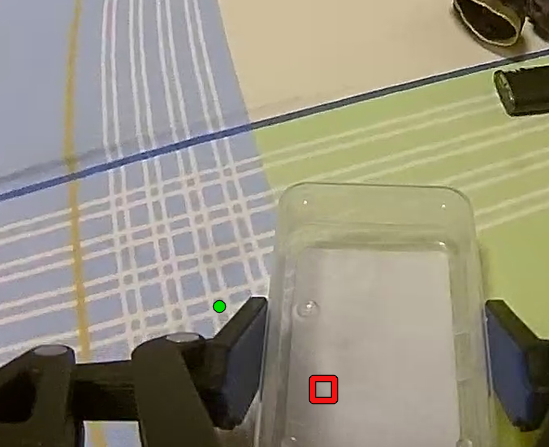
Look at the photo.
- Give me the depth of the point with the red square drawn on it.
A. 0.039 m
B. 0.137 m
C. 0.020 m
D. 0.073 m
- B.
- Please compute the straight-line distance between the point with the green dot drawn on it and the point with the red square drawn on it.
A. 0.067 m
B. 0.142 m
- A.
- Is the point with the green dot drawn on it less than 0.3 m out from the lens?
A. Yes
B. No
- A.
